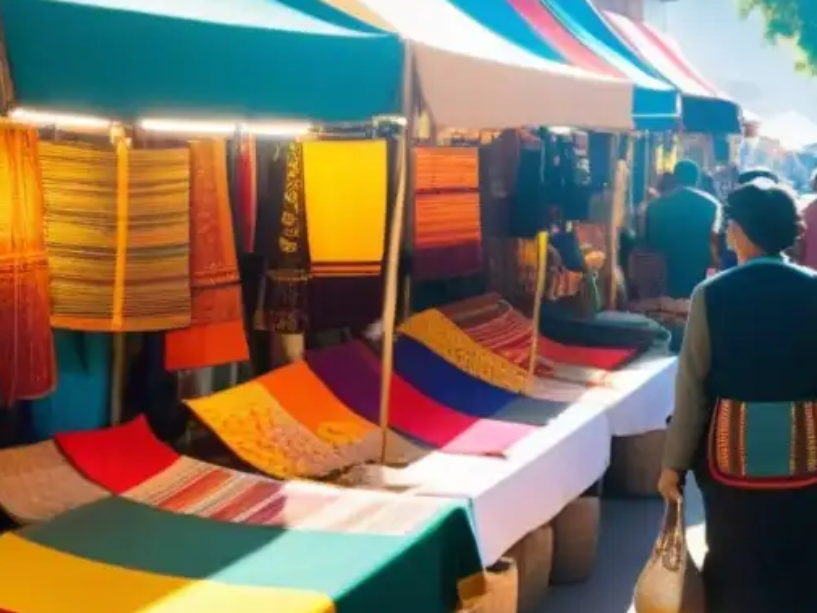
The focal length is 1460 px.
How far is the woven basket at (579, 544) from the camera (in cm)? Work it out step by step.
Edges: (576, 497), (576, 583)
Real size ~ 36.6 cm
Size in the image = 583 - 497 = 86 px
Depth = focal length * real size / size in the image = 1460 * 36.6 / 86 = 621.3 cm
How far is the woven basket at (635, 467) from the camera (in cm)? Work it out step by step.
Edges: (635, 433), (635, 498)
Real size ~ 34.1 cm
Size in the image = 498 - 433 = 65 px
Depth = focal length * real size / size in the image = 1460 * 34.1 / 65 = 765.9 cm
